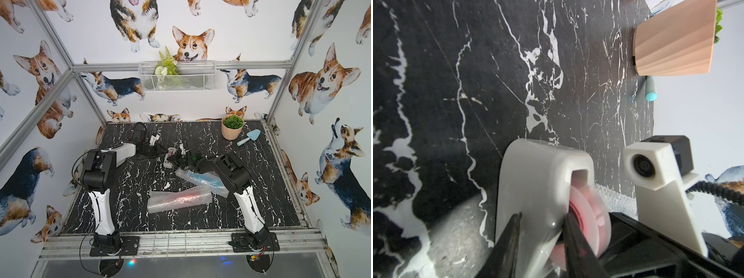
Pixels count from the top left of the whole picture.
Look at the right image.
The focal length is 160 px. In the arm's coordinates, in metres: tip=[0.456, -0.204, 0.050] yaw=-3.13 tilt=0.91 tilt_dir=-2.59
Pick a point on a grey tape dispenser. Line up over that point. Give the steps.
Grey tape dispenser: at (542, 181)
Going straight down, the gripper lands at: (542, 223)
Gap right in the image ≈ -0.004 m
Gap up in the image ≈ 0.026 m
Image right, in the arm's axes = (cos(yaw), sin(yaw)) = (cos(-3.13), sin(-3.13)) = (-1.000, -0.012)
Image up, in the arm's axes = (-sin(yaw), cos(yaw)) = (0.012, -1.000)
Move = gap right · image right + gap up · image up = -0.004 · (-1.000, -0.012) + 0.026 · (0.012, -1.000) = (0.004, -0.026) m
Target = tip + move = (0.456, -0.204) + (0.004, -0.026) = (0.460, -0.230) m
Distance to move = √(0.004² + (-0.026)²) = 0.026 m
Lined up already (within 0.02 m)? 0.026 ≥ 0.02, so no
